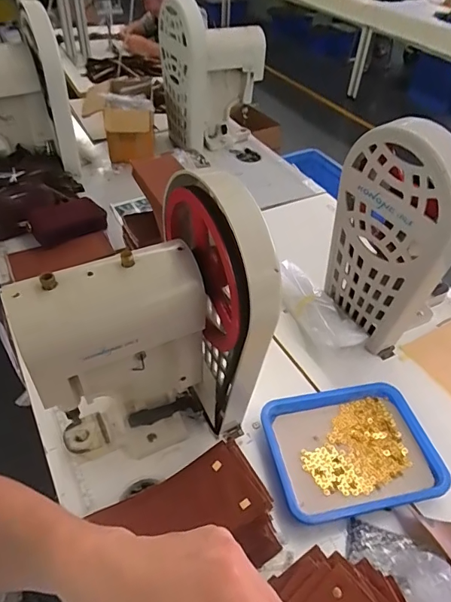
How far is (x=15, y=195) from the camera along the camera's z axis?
1.106 metres

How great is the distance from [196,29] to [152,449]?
1.200 meters

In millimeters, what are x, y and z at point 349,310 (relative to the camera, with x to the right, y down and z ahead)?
(279, 22, 977)

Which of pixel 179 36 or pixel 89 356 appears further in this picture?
pixel 179 36

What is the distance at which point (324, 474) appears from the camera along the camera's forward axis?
74.3 centimetres

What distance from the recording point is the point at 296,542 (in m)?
0.680

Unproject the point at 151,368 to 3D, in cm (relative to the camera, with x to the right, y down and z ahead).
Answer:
(-12.1, 11.0, 71.4)

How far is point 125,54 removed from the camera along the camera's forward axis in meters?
1.930

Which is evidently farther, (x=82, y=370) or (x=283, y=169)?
(x=283, y=169)

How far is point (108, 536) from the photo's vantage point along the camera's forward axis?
27.5 cm

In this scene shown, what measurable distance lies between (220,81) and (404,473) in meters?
1.264

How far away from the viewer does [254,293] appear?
0.598m

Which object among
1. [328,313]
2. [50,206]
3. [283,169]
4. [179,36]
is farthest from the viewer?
[283,169]

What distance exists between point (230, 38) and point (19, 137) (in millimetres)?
713

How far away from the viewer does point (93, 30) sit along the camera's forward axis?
2135 mm

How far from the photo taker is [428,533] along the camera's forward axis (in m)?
0.682

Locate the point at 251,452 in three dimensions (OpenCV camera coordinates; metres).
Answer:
(0.048, 0.274, 0.789)

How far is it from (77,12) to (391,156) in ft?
6.223

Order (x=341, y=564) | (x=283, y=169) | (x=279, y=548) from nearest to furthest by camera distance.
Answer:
(x=341, y=564)
(x=279, y=548)
(x=283, y=169)

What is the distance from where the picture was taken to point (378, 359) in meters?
0.949

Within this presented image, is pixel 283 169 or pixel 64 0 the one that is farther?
pixel 64 0

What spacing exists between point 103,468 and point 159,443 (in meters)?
0.105

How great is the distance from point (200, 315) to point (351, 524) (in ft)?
1.360
